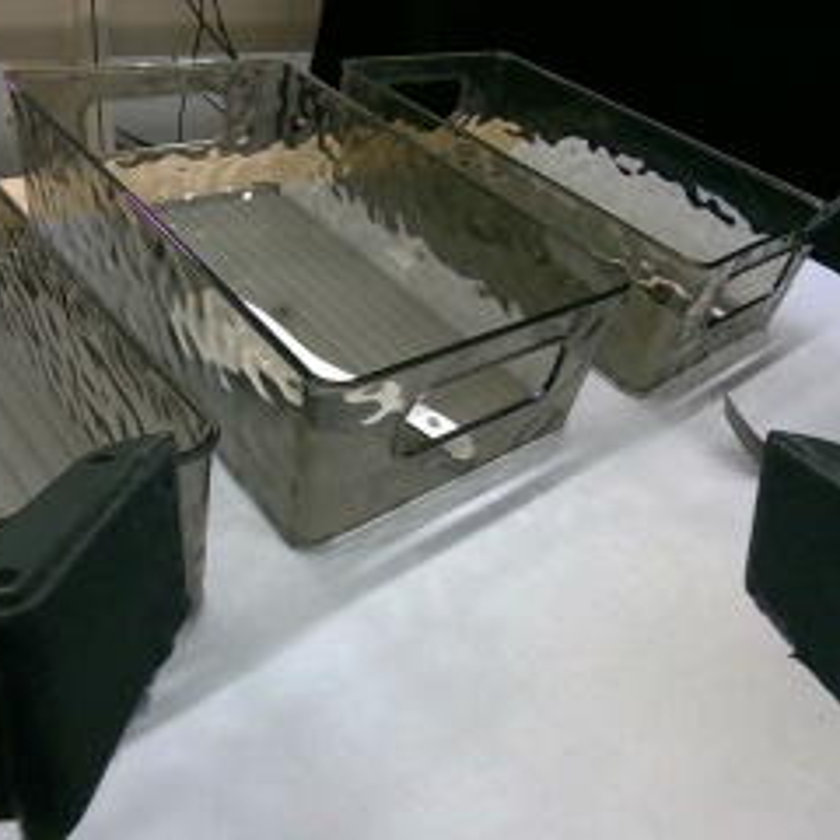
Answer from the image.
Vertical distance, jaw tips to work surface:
136 mm.
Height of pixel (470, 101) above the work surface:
47 mm.
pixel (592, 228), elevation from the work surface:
68 mm.
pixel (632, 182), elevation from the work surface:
39 mm.
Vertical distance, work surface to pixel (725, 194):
59 mm.
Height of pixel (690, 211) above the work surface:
40 mm.
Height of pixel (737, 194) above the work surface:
62 mm.
